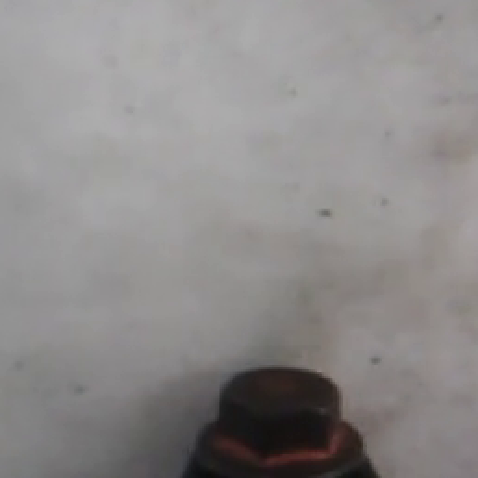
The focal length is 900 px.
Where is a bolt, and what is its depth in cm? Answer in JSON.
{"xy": [278, 423], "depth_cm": 10.7}
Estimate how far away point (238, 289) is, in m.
0.117
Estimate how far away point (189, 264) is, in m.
0.115
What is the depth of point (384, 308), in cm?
12.3
